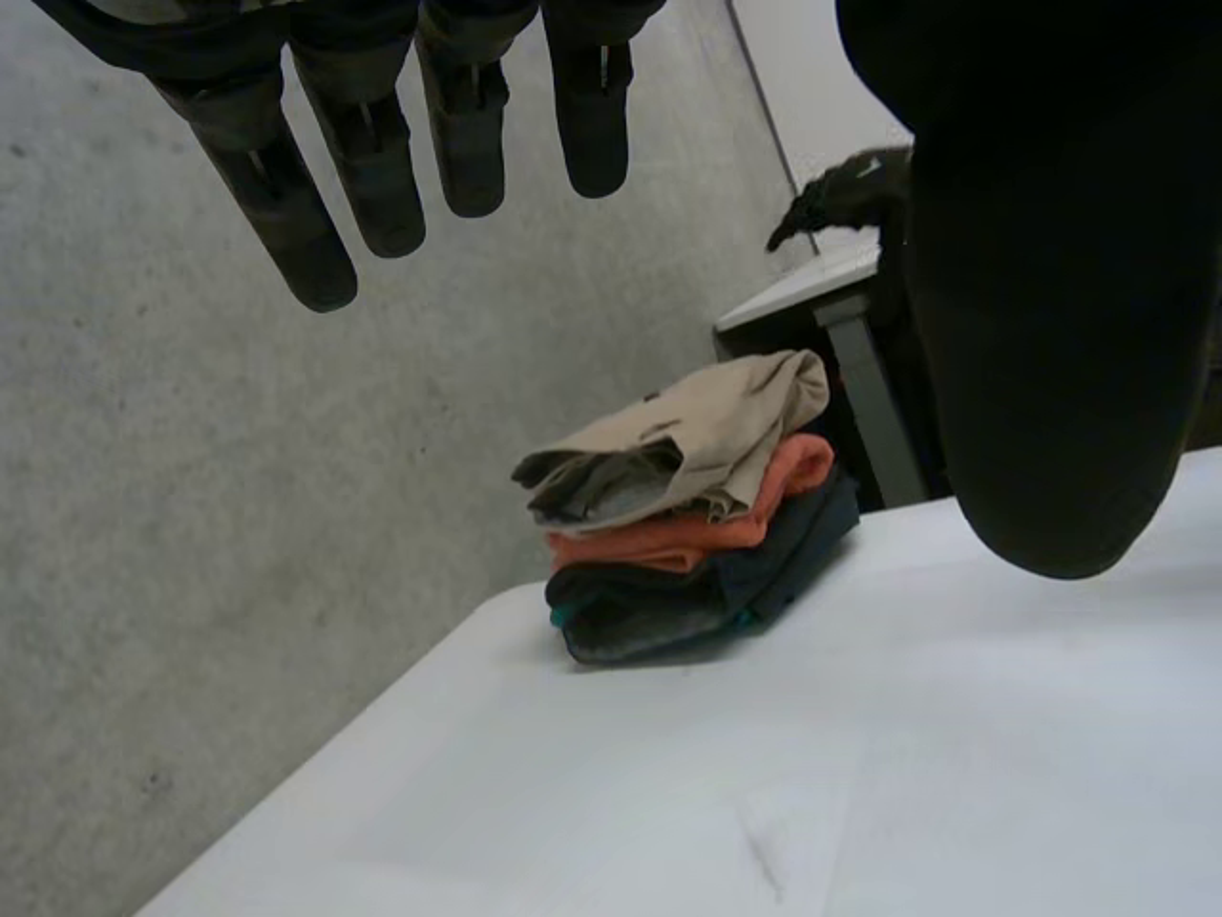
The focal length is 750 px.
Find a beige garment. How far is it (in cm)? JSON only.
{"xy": [718, 438], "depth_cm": 52.8}
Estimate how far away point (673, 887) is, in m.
0.374
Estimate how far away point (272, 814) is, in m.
0.633
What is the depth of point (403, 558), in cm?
86.7
